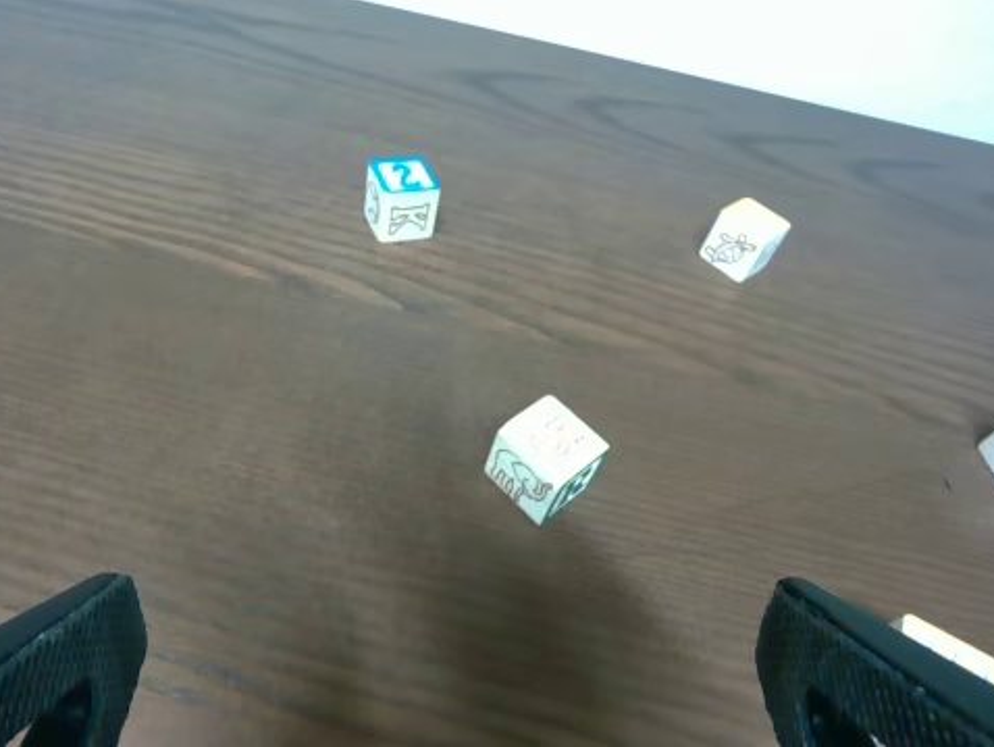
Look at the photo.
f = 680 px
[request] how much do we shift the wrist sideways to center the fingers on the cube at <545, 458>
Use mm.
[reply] 35 right
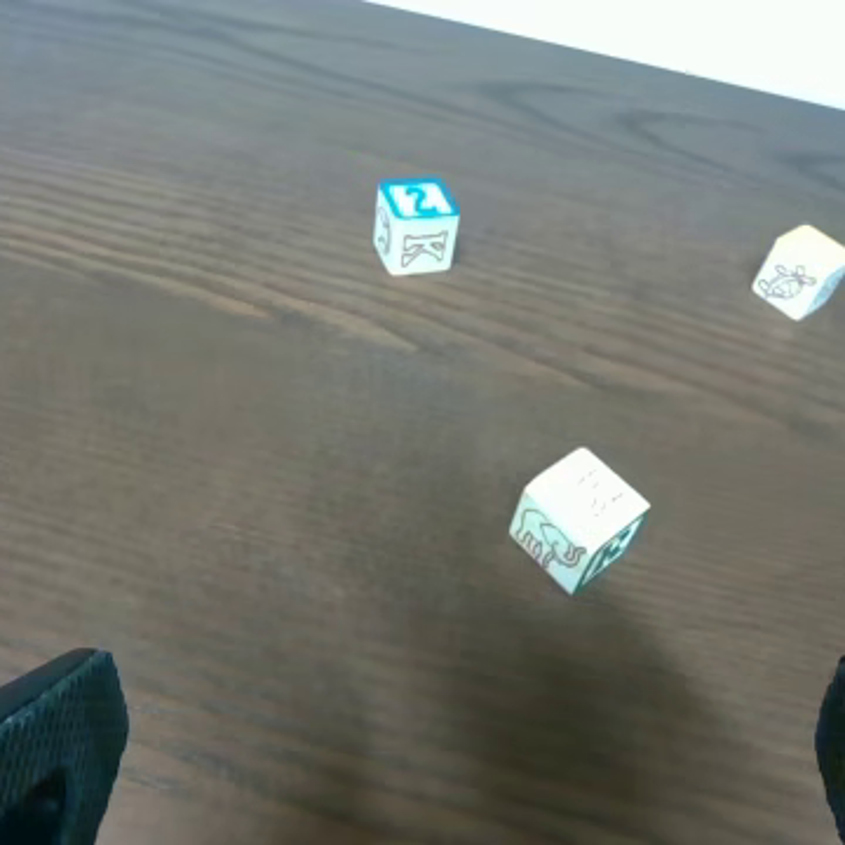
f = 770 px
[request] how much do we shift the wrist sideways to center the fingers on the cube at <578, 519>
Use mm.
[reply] 35 right
